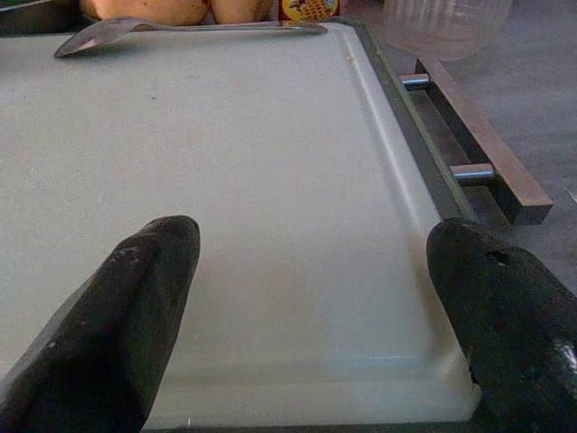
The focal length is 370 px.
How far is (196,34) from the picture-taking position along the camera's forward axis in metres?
0.258

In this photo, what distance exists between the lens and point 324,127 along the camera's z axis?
174 millimetres

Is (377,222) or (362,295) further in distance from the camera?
(377,222)

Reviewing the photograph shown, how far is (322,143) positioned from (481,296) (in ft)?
0.345

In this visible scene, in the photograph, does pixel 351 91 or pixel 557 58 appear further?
pixel 557 58

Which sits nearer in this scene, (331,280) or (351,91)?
(331,280)

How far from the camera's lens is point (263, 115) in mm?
182

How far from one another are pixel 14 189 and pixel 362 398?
0.485 ft

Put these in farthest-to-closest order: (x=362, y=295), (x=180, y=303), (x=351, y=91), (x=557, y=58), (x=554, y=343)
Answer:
1. (x=557, y=58)
2. (x=351, y=91)
3. (x=362, y=295)
4. (x=180, y=303)
5. (x=554, y=343)

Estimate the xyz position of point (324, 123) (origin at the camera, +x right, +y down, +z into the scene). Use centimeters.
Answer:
(1.6, -4.4, 17.8)

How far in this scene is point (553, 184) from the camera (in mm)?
160

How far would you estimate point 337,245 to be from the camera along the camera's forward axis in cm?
12.2

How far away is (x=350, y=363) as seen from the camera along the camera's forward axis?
94 mm

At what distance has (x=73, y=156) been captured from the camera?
0.160m

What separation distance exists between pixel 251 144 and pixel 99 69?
0.425 ft

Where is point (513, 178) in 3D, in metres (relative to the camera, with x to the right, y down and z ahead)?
(0.086, -0.014, 0.143)

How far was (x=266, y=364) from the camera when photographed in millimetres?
93

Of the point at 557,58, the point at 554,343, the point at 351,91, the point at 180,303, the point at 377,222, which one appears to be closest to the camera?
the point at 554,343

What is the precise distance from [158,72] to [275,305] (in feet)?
0.572

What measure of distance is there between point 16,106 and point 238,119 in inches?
4.74

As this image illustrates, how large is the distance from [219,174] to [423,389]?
0.104 metres

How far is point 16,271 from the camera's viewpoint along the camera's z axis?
0.115 meters

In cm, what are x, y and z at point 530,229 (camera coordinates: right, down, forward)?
(9.2, 0.6, 14.2)
